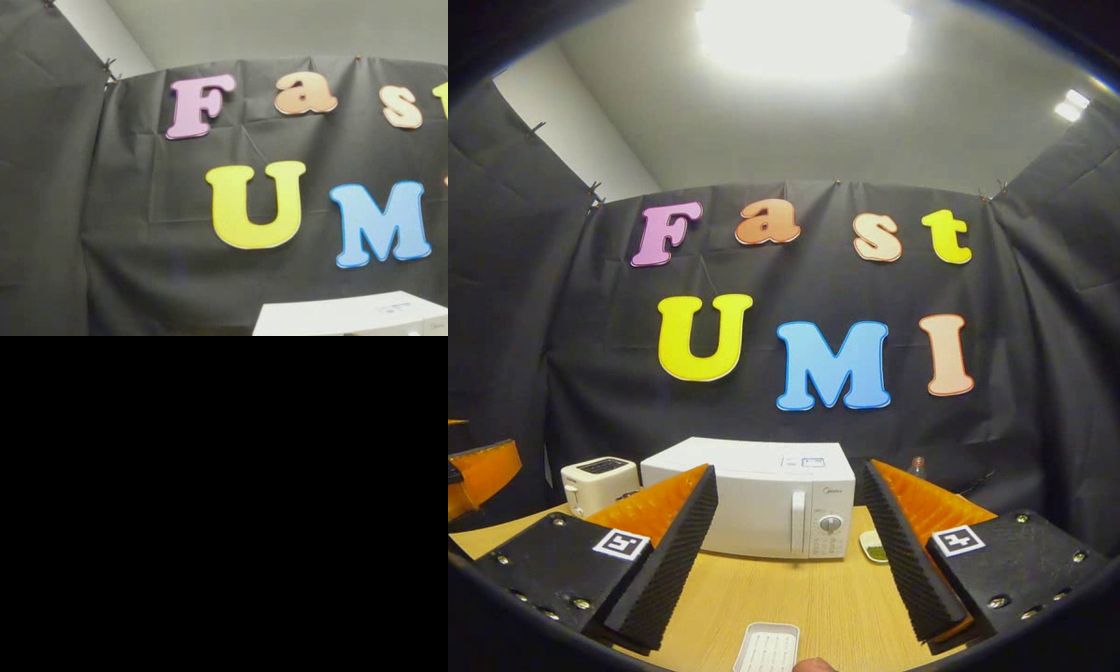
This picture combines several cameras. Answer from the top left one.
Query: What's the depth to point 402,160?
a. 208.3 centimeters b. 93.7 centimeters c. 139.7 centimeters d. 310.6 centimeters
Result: b
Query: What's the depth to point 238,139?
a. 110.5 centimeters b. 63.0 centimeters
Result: a
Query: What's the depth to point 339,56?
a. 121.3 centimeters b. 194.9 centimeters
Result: a
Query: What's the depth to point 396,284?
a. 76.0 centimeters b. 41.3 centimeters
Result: a
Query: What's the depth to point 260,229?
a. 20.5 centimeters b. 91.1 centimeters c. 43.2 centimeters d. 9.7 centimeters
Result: b
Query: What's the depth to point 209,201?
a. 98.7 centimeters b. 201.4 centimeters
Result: a
